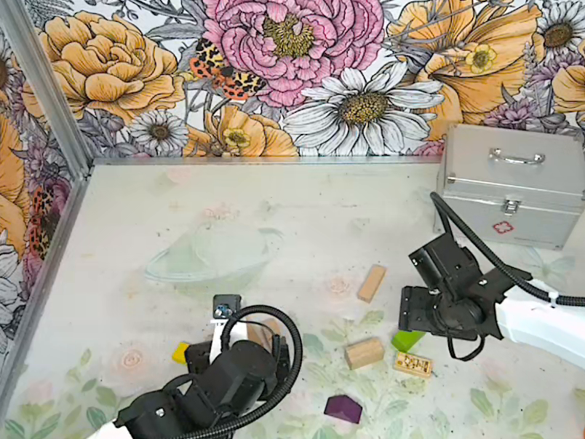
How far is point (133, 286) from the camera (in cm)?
103.5
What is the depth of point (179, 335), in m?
0.969
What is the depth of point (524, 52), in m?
1.072
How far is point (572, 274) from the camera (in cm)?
105.8
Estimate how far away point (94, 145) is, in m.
1.250
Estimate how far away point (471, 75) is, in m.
1.109
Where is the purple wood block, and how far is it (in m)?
(345, 408), 0.877 m
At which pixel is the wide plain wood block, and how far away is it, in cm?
(361, 351), 92.0 cm
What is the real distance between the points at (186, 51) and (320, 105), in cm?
28.8
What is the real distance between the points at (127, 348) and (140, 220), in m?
0.286
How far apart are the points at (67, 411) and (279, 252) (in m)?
0.454
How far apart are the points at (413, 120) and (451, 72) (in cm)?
13.9
